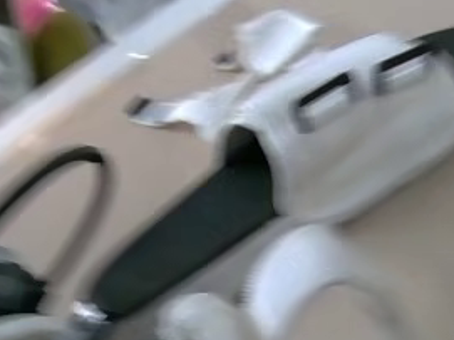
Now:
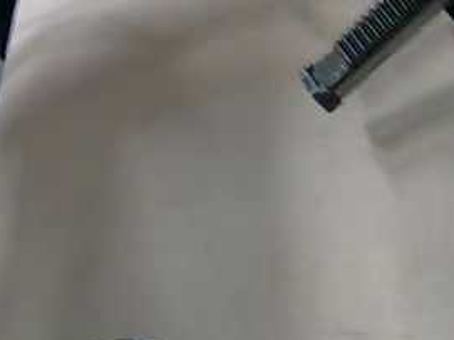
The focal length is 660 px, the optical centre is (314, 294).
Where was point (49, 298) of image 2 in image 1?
out of view
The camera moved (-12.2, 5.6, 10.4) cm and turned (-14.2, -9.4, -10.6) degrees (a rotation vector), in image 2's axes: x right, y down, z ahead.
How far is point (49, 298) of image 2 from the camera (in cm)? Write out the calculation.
Same point in image 1: out of view, so can't triangulate
Estimated depth ≈ 20.1 cm
